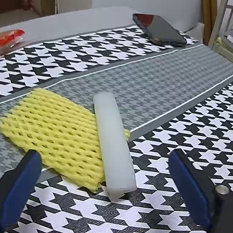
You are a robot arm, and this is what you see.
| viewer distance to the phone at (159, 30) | 36.4 centimeters. |
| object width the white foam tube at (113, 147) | 2.2 centimeters. |
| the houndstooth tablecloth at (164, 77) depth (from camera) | 25.3 centimeters. |
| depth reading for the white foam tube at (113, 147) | 14.3 centimeters. |
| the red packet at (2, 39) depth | 27.8 centimeters. |
